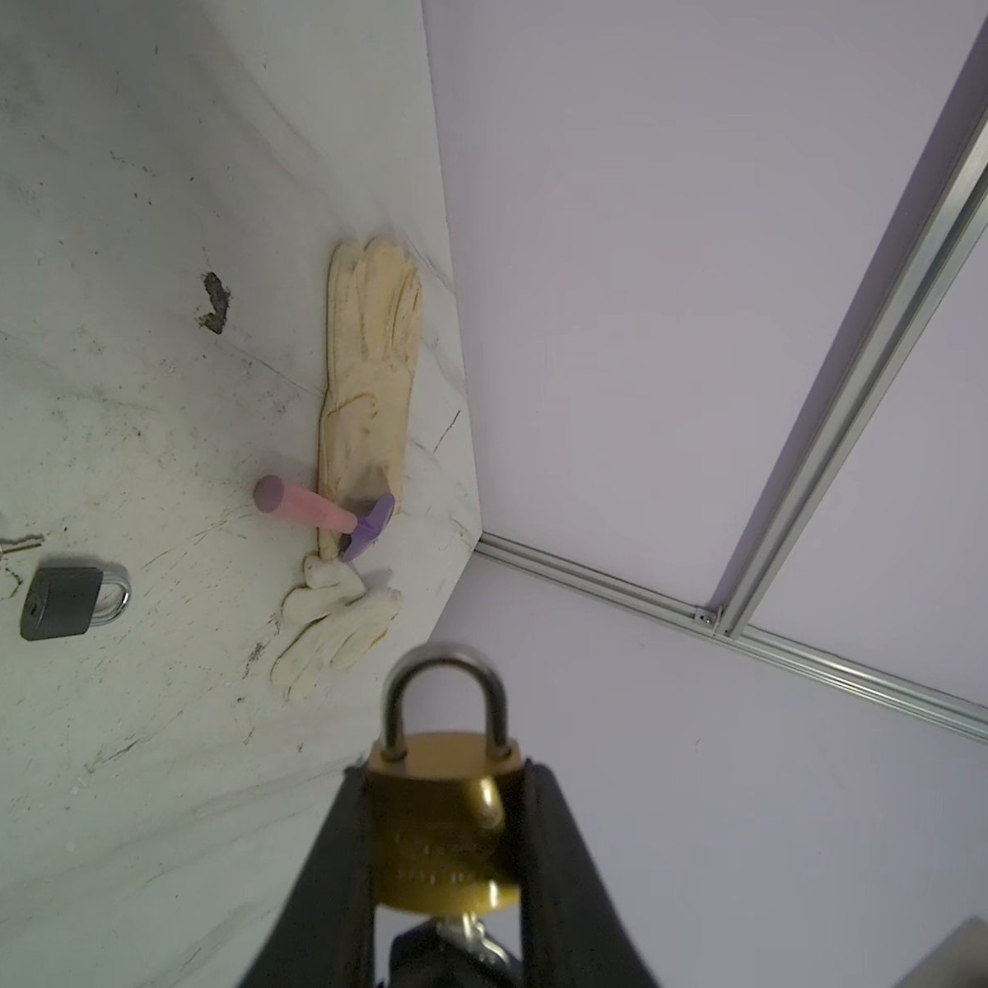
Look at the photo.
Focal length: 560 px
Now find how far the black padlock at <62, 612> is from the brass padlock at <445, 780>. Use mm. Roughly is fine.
About 264 mm.
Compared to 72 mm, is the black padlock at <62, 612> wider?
Nope.
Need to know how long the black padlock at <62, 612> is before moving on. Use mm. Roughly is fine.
About 54 mm.
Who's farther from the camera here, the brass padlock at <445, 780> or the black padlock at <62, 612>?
The black padlock.
